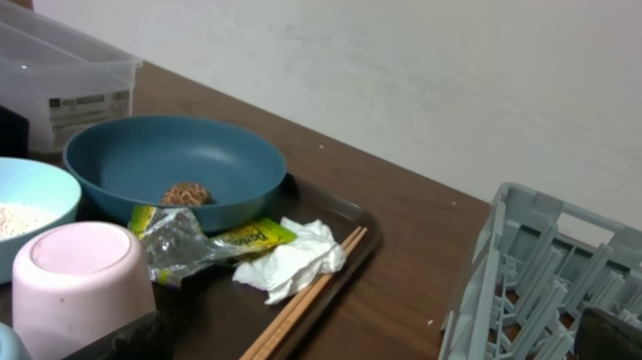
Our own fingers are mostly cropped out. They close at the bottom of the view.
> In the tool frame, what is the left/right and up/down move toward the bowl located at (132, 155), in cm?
Aligning the claw with the bowl located at (132, 155) in gripper coordinates takes 27.0 centimetres to the left and 6.2 centimetres down.
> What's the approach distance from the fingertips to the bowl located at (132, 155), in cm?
Counting only the direction the gripper points, the bowl located at (132, 155) is ahead of the jaw tips by 33.8 centimetres.
